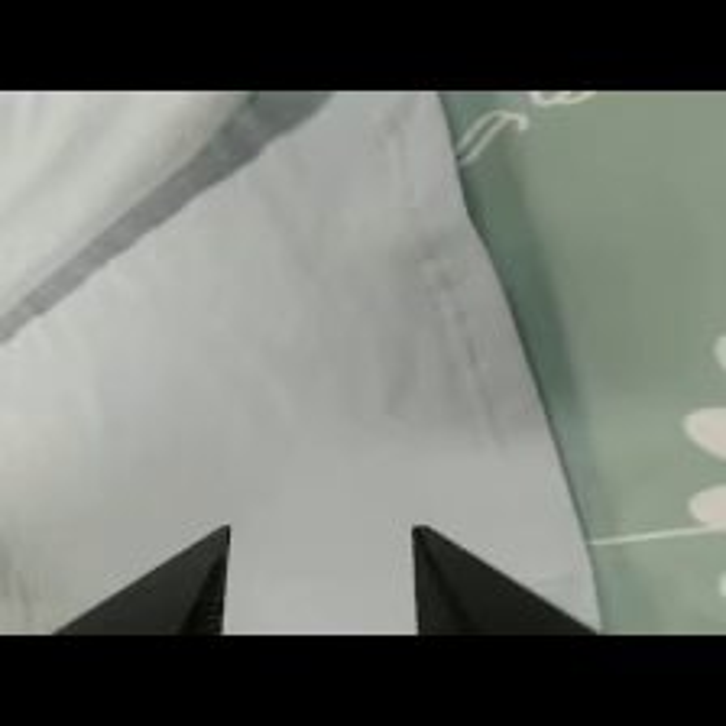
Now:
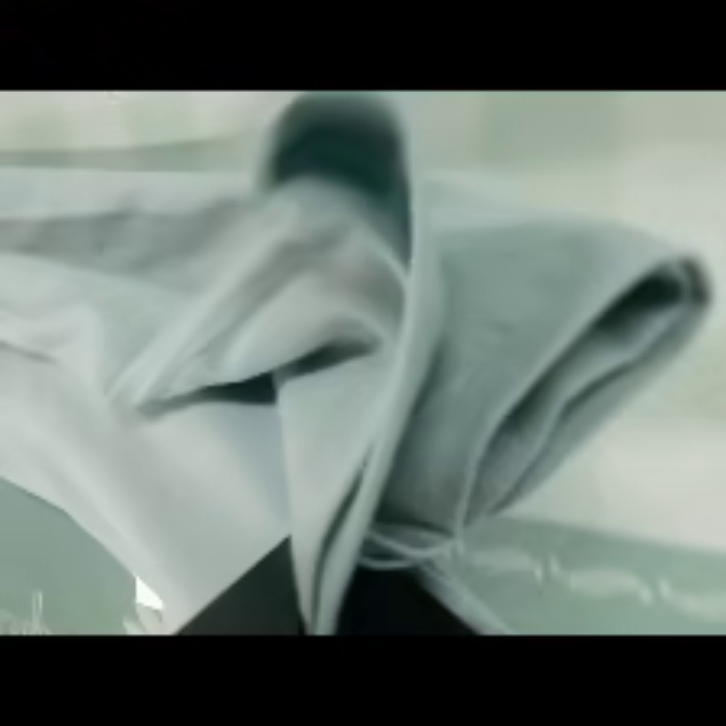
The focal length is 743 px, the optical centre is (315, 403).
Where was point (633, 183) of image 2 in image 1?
out of view
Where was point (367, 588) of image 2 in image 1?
on the gripper
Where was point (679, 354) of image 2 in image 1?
out of view
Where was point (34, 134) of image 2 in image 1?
out of view
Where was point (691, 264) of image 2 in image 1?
out of view
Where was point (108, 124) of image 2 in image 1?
out of view
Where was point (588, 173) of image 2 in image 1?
out of view
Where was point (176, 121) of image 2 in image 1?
out of view
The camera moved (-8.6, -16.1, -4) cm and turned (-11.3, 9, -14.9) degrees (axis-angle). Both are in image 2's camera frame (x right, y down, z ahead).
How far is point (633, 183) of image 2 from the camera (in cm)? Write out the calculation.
Match in image 1: out of view, so can't triangulate
Depth by eye ≈ 21.6 cm
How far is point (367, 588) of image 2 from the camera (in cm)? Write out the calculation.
Match in image 1: it moves with the camera, so can't triangulate
Depth by eye ≈ 15.1 cm
